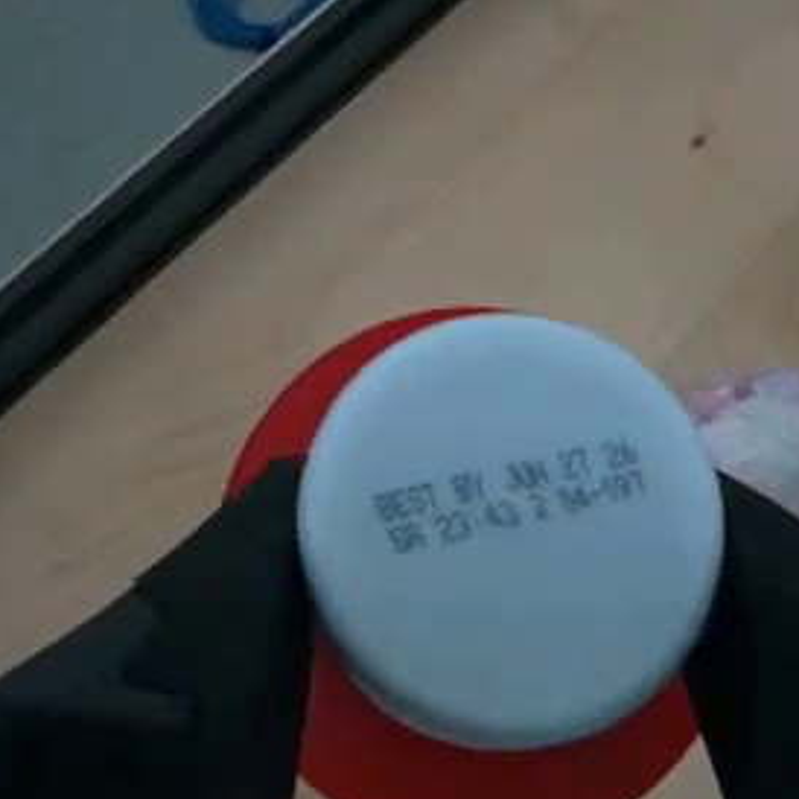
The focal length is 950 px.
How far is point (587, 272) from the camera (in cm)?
28.5
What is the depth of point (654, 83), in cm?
30.6
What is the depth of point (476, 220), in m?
0.29
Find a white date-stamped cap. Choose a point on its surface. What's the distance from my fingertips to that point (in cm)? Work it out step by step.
Where the fingertips would meet: pixel (501, 505), depth ≈ 11.0 cm
White date-stamped cap: pixel (508, 494), depth ≈ 8.2 cm
Ahead = object depth - fingertip depth = 8.2 - 11.0 = -2.8 cm
Right of the fingertips ≈ -0.2 cm
Down from the fingertips ≈ -0.6 cm
Total distance = √(ahead² + right² + down²) = √((-2.8)² + (-0.2)² + (-0.6)²) = 2.9 cm
